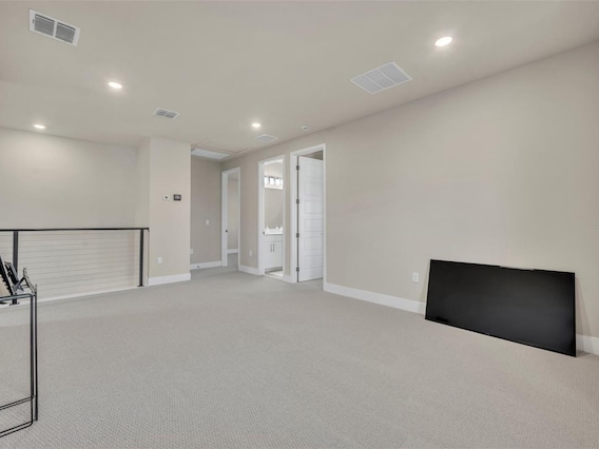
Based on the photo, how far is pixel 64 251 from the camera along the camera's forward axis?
18.2 ft

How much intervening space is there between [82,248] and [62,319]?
2.77 m

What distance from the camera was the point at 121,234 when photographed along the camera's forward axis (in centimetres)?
615

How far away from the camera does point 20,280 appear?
173cm

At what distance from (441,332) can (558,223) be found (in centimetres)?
154

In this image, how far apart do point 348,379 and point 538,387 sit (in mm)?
1329

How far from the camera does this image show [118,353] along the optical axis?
260 cm

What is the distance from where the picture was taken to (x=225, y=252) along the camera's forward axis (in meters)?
7.89

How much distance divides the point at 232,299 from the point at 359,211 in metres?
2.36

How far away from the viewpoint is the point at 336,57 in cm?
284

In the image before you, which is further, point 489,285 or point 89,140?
point 89,140

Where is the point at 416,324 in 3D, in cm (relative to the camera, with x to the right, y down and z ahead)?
(135, 115, 341)

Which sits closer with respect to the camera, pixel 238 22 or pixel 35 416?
pixel 35 416

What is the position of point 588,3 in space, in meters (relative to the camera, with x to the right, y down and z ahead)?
(2.12, -1.62, 2.17)

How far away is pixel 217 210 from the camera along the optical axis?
25.8ft

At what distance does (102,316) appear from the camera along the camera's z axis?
3.63m

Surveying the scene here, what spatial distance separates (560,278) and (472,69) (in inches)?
88.5

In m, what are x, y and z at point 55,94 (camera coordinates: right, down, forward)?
(-3.01, -1.61, 3.58)

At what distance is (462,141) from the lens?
3453mm

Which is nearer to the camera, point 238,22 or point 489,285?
point 238,22

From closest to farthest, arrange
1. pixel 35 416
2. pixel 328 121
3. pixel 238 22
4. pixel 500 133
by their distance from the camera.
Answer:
pixel 35 416 < pixel 238 22 < pixel 500 133 < pixel 328 121

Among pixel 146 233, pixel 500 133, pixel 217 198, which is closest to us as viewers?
pixel 500 133

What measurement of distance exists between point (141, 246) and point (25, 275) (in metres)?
3.76
